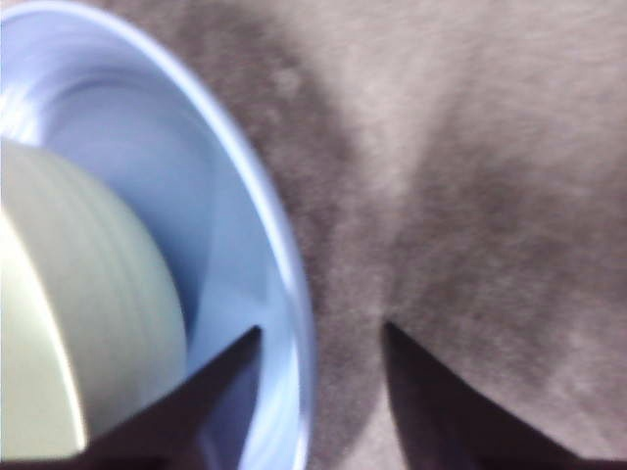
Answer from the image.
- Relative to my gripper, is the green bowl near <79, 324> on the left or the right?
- Left.
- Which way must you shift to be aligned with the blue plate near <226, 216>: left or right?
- Left.
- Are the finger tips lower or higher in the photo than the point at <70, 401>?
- Higher.
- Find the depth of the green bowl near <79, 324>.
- 91 mm.
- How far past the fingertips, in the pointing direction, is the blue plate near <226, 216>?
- 16 mm.
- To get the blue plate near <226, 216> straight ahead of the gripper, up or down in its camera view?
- Up.
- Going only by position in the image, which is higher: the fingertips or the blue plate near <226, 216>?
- The blue plate near <226, 216>.
